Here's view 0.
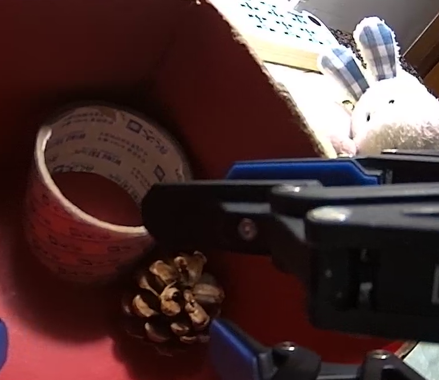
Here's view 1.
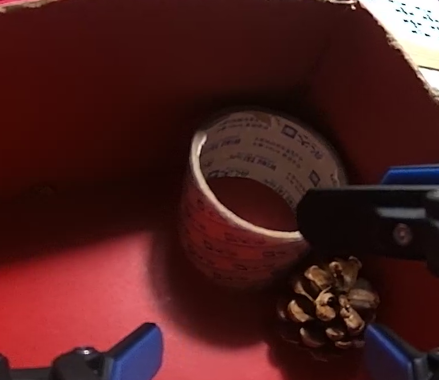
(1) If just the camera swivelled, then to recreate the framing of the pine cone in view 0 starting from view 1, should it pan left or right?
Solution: right
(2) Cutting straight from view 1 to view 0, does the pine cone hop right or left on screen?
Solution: left
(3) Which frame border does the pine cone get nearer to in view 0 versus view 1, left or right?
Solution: left
